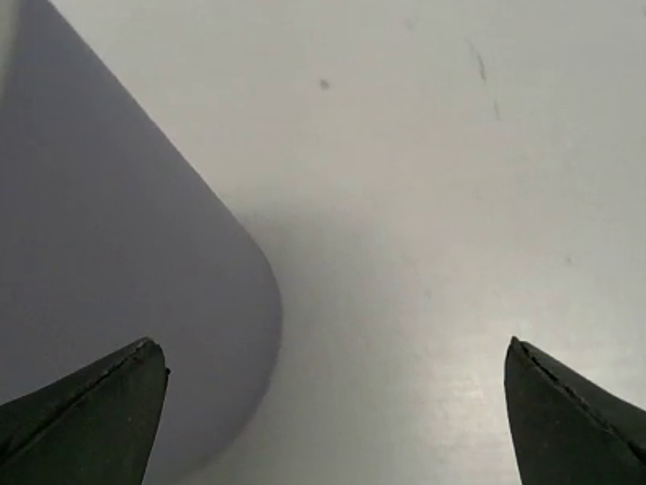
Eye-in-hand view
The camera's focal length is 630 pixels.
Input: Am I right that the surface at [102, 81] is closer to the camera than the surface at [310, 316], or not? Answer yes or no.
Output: yes
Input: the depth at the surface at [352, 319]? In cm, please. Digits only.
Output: 37.7
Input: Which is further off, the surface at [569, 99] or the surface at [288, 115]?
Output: surface at [288, 115]
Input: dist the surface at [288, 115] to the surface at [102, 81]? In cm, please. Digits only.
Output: 22.4
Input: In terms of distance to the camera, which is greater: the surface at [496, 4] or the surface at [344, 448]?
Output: surface at [496, 4]
